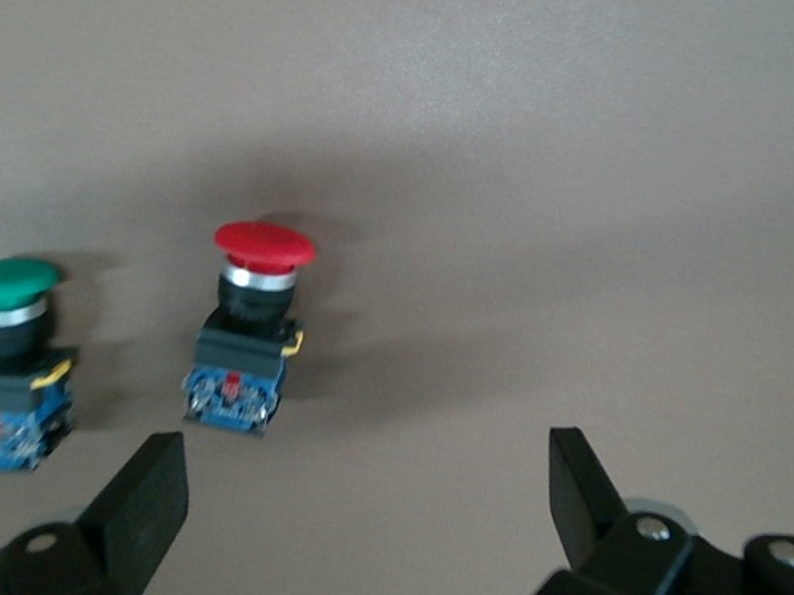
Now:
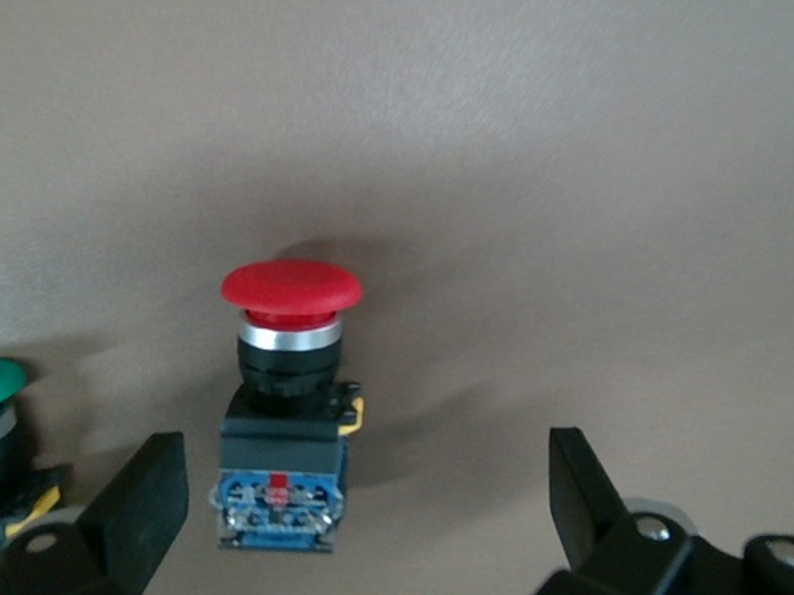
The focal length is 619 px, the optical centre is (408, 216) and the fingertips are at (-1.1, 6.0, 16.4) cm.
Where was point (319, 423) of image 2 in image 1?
[269, 343]
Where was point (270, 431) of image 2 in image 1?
[233, 343]
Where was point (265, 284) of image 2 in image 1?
[246, 238]
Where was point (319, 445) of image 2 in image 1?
[267, 359]
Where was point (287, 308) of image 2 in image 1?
[259, 258]
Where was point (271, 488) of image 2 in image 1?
[227, 383]
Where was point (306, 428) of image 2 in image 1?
[259, 345]
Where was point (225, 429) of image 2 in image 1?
[201, 337]
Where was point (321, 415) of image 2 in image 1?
[271, 338]
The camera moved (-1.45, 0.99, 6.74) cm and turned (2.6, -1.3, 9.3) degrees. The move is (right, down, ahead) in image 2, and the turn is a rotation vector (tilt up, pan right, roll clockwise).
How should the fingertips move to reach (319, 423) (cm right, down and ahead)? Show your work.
In image 1: (269, 343)
Lens distortion: small
Without the rotation = (269, 343) rotated by (-2.6, 1.3, -9.3) degrees = (307, 392)
Disparity in y = 392 − 423 = -31 px
Pixels from centre = 392 − 216 = 176 px
Depth = (focal length × move down − pixels from centre × move ahead) / disparity = (619 × 0.99 − 176 × 6.74) / (-31) = (612.81 − 1186.24) / (-31) = -573.43 / (-31) = 18.5 cm
Right of the camera = (x − centre x) × depth / focal length = (319 − 408) × 18.5 / 619 = -2.7 cm
Down from the camera = (y − centre y) × depth / focal length = (423 − 216) × 18.5 / 619 = 6.2 cm
Offset = (right, down, depth) − fingertips = (-2.7, 6.2, 18.5) − (-1.1, 6.0, 16.4) = (-1.6, 0.2, 2.1) cm
If I closed now, would that point be between the fingertips? no
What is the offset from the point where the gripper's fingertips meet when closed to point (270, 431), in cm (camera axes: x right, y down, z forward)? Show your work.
In image 1: (233, 343)
Lens distortion: small
Without the rotation = (233, 343) rotated by (-2.6, 1.3, -9.3) degrees = (271, 397)
Disparity in y = 397 − 431 = -34 px
Pixels from centre = 397 − 216 = 181 px
Depth = (focal length × move down − pixels from centre × move ahead) / disparity = (619 × 0.99 − 181 × 6.74) / (-34) = (612.81 − 1219.94) / (-34) = -607.13 / (-34) = 17.9 cm
Right of the camera = (x − centre x) × depth / focal length = (270 − 408) × 17.9 / 619 = -4.0 cm
Down from the camera = (y − centre y) × depth / focal length = (431 − 216) × 17.9 / 619 = 6.2 cm
Offset = (right, down, depth) − fingertips = (-4.0, 6.2, 17.9) − (-1.1, 6.0, 16.4) = (-2.9, 0.2, 1.5) cm
If I closed now, would that point be between the fingertips? no
